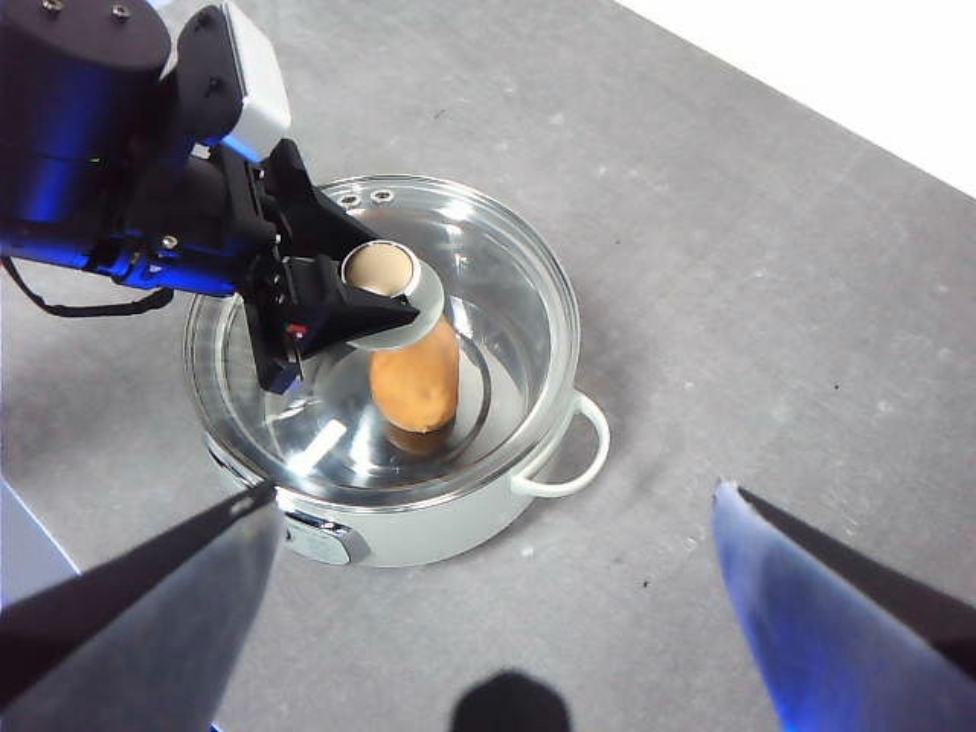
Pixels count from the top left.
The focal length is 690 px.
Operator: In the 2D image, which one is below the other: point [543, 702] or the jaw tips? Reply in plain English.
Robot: Point [543, 702] appears below the jaw tips in the 2D image.
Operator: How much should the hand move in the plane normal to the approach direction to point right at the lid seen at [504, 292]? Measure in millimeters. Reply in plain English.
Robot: To line the gripper up with the lid seen at [504, 292] in its own frame, it should move 4 mm right and 57 mm down.
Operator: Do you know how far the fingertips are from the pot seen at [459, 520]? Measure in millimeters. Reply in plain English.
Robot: Right now, the pot seen at [459, 520] is 282 mm from the gripper tips.
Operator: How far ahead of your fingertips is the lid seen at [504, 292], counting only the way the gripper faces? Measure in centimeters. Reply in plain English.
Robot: For the fingertips to be even with the lid seen at [504, 292], the arm must advance 36.0 cm.
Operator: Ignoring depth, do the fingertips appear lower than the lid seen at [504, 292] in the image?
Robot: Yep.
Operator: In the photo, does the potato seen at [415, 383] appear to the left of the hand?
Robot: yep
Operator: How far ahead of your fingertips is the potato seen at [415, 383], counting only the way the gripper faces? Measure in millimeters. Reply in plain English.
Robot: Moving straight along its axis, the tool tip reaches the level of the potato seen at [415, 383] after 296 mm.
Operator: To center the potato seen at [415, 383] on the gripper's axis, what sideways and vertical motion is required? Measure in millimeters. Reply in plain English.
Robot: To center the potato seen at [415, 383] on the tool axis, the gripper moves 54 mm left and 101 mm down.
